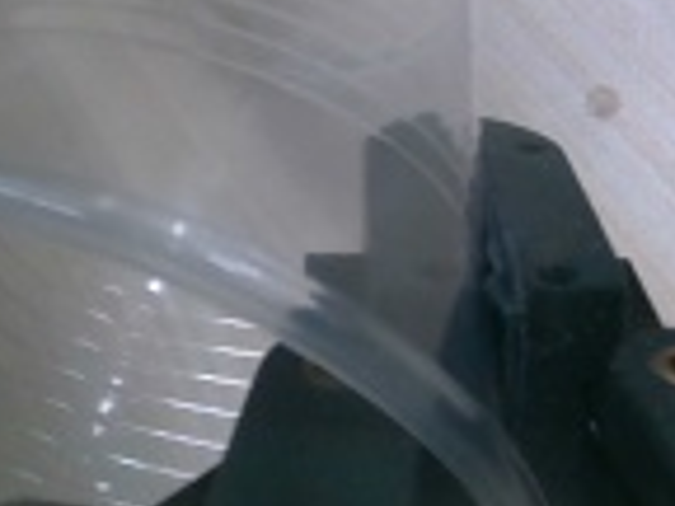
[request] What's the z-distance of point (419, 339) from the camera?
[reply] 7.7cm
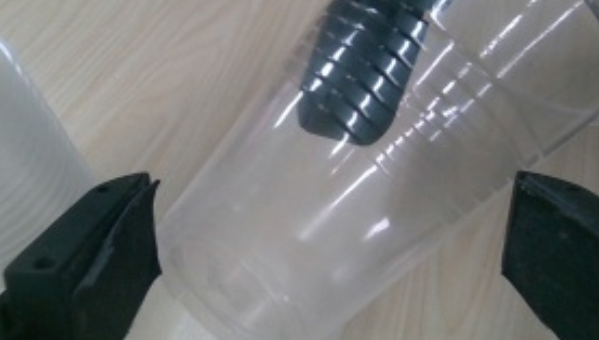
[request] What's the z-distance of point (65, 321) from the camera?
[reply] 6.4cm
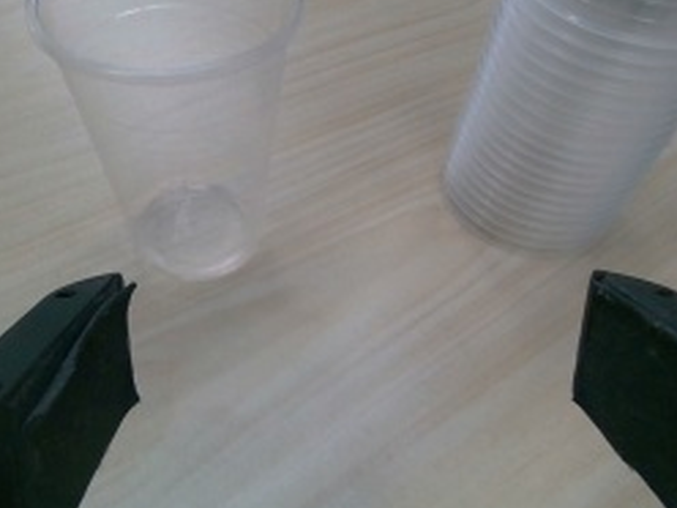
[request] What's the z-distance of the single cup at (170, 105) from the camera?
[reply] 14.7cm
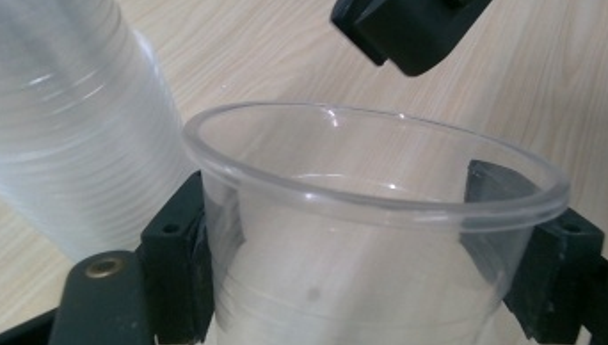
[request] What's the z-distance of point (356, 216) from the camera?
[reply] 5.8cm
